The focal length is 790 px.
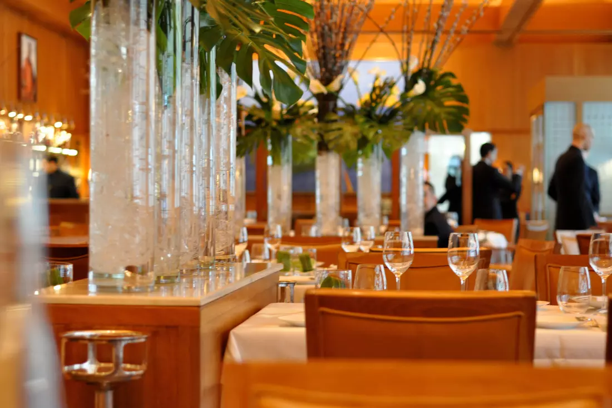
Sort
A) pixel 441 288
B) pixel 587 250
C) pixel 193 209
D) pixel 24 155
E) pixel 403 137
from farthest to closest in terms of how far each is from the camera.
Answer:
pixel 403 137 → pixel 587 250 → pixel 441 288 → pixel 193 209 → pixel 24 155

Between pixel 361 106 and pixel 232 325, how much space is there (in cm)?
379

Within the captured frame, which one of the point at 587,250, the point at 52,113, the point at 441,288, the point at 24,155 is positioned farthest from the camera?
the point at 52,113

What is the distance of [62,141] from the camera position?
12.8 meters

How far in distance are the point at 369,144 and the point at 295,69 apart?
3.30 m

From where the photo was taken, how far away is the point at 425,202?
6.03 m

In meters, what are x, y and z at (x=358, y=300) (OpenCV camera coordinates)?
(0.09, 0.17, 1.36)

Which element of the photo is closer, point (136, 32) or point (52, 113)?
point (136, 32)

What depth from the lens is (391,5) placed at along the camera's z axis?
13.6 meters

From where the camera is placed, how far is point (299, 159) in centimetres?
618

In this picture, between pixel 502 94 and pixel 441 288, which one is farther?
pixel 502 94

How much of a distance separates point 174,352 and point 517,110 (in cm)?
1366

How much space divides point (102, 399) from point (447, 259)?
150 centimetres

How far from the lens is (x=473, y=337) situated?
1.35m

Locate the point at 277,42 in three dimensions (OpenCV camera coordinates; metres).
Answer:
(-0.08, -0.43, 2.11)

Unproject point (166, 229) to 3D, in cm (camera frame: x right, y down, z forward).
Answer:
(-33, 6, 185)

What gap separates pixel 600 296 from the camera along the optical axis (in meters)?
2.11

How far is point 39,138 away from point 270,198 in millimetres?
4444

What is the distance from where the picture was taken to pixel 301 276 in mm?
3258

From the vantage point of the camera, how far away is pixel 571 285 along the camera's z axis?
81.1 inches

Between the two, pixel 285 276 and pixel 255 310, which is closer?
pixel 255 310

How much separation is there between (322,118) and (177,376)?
4065 millimetres

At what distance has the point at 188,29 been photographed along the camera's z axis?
6.72ft
